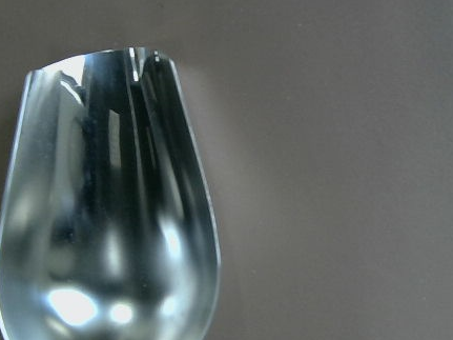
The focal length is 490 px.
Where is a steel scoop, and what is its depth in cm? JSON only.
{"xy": [106, 266], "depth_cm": 21.8}
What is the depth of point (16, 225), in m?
0.22
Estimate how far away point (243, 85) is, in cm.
23.0
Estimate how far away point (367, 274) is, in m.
0.22
